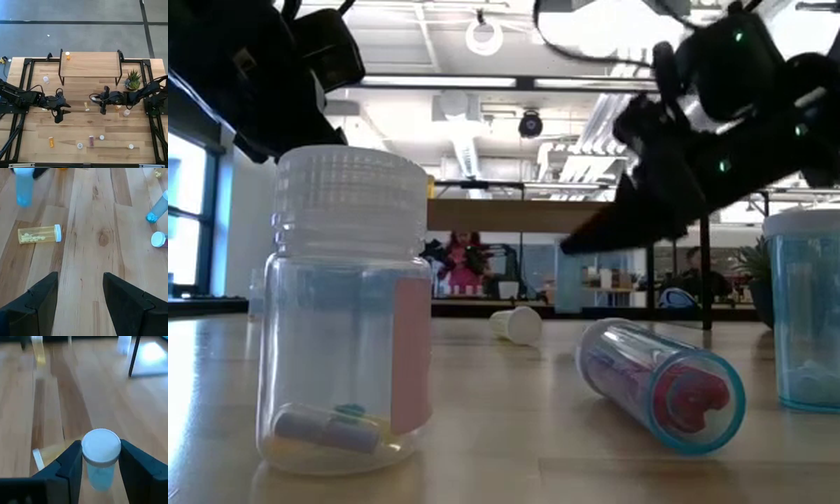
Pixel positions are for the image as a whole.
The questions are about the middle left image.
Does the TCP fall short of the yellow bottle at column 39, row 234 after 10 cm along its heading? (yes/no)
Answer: yes
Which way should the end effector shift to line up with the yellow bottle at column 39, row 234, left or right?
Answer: left
